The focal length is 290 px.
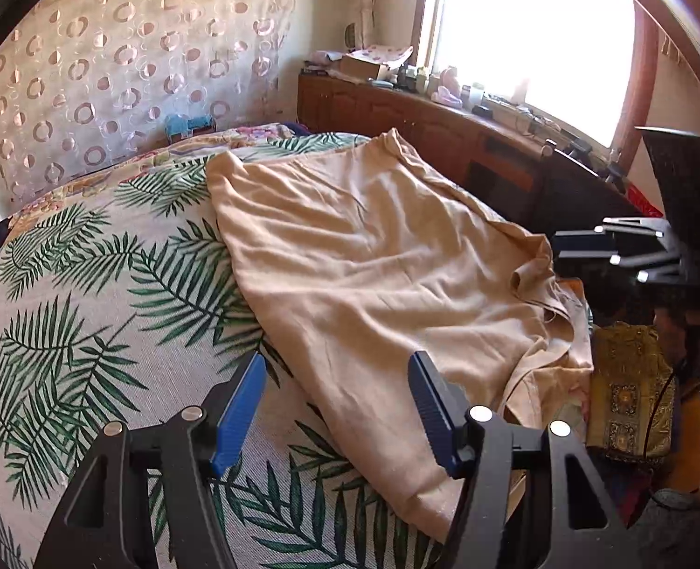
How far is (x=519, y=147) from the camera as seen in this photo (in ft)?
3.036

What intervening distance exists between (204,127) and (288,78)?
702 millimetres

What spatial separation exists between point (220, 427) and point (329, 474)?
7.3 cm

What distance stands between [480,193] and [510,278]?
112.0 centimetres

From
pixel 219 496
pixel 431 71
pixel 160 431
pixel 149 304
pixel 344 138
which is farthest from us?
pixel 431 71

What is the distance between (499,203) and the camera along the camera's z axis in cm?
110.1

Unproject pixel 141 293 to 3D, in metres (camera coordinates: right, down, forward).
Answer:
(-0.146, 0.006, 0.164)

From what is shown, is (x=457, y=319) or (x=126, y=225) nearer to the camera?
(x=457, y=319)

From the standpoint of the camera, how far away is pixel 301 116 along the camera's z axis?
1.822 m

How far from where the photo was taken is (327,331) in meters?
0.153

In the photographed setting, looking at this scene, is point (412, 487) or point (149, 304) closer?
point (412, 487)

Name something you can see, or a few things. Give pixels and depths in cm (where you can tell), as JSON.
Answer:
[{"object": "window", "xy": [530, 44]}, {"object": "palm-leaf sheet", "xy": [86, 300]}, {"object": "beige garment", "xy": [367, 263], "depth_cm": 21.3}]

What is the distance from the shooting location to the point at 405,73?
1.367m

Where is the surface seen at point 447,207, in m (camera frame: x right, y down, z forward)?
(0.090, -0.070, 0.250)

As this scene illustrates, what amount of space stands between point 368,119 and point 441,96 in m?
0.443

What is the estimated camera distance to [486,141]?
101.7 centimetres

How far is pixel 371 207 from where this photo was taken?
0.256m

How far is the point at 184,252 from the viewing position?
0.197 m
